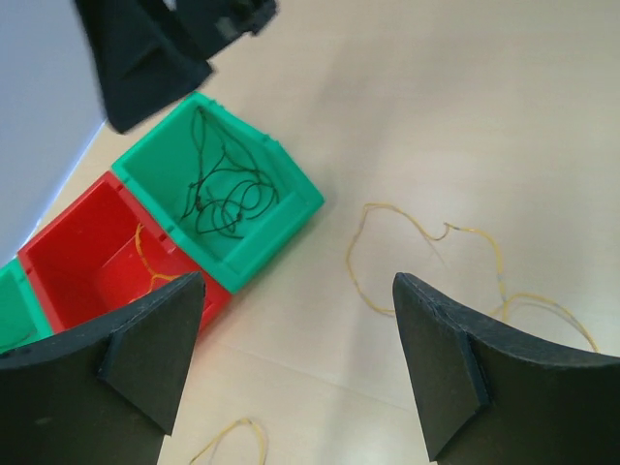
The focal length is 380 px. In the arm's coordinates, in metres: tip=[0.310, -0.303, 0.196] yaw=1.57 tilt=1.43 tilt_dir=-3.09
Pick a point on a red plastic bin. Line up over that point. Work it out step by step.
Red plastic bin: at (84, 266)
Going straight down, the gripper lands at: (378, 367)
Error right in the picture: about -0.301 m
Error up in the picture: about 0.118 m
Picture right, in the arm's axes = (cos(yaw), sin(yaw)) = (cos(1.57), sin(1.57)) = (0.001, 1.000)
Picture up, in the arm's axes = (-sin(yaw), cos(yaw)) = (-1.000, 0.001)
Move = error right * picture right + error up * picture up = -0.301 * (0.001, 1.000) + 0.118 * (-1.000, 0.001) = (-0.118, -0.301) m
Target = tip + move = (0.310, -0.303) + (-0.118, -0.301) = (0.192, -0.604) m
Distance to move = sqrt((-0.118)^2 + (-0.301)^2) = 0.323 m
Lined up before moving (within 0.02 m)? 0.323 >= 0.02, so no
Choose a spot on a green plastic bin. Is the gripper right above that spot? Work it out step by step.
Green plastic bin: at (255, 199)
Going straight down, the gripper lands at: (378, 367)
Error right in the picture: about -0.113 m
Error up in the picture: about 0.179 m
Picture right, in the arm's axes = (cos(yaw), sin(yaw)) = (cos(1.57), sin(1.57)) = (0.001, 1.000)
Picture up, in the arm's axes = (-sin(yaw), cos(yaw)) = (-1.000, 0.001)
Move = error right * picture right + error up * picture up = -0.113 * (0.001, 1.000) + 0.179 * (-1.000, 0.001) = (-0.179, -0.113) m
Target = tip + move = (0.310, -0.303) + (-0.179, -0.113) = (0.131, -0.416) m
Distance to move = sqrt((-0.179)^2 + (-0.113)^2) = 0.212 m
Lined up (within 0.02 m)? 0.212 >= 0.02, so no
